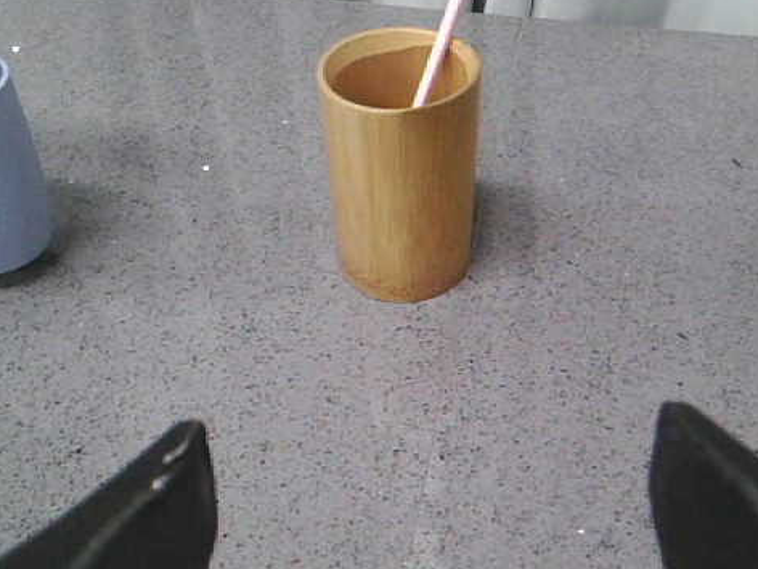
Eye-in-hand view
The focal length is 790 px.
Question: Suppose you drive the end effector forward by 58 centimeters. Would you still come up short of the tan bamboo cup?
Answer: no

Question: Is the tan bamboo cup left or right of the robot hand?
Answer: left

